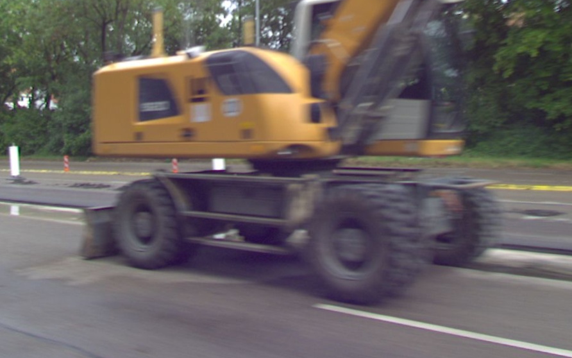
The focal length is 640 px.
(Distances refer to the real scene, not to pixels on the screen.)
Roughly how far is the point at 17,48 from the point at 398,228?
160ft

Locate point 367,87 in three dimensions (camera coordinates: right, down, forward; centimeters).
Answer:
(83, -90, 648)

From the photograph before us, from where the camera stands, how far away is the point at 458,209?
652cm

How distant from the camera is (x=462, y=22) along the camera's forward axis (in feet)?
25.0

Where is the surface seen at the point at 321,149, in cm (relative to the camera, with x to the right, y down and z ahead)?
(36, -29, 644)

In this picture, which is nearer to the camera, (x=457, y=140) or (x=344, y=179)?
(x=344, y=179)

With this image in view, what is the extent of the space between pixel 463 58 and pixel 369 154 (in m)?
1.55

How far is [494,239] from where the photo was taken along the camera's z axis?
7.20m

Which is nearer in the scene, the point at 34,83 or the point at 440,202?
the point at 440,202

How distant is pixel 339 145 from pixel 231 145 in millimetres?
1122

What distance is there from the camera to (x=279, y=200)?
629cm

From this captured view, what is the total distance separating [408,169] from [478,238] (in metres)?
1.38

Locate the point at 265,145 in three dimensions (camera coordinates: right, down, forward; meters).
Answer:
(-0.19, -0.31, 6.29)

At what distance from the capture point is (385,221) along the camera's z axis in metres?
5.45

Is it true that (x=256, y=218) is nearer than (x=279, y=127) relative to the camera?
No

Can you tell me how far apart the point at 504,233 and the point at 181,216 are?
365cm

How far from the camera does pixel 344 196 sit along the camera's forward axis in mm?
6774

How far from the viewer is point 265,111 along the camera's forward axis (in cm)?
629

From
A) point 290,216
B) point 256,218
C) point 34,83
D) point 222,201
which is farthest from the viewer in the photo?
point 34,83

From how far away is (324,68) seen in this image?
5.78 metres

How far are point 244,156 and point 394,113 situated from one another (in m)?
1.80

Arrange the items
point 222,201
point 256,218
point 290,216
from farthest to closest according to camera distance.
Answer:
point 256,218 > point 222,201 > point 290,216

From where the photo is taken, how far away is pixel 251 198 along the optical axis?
649 centimetres
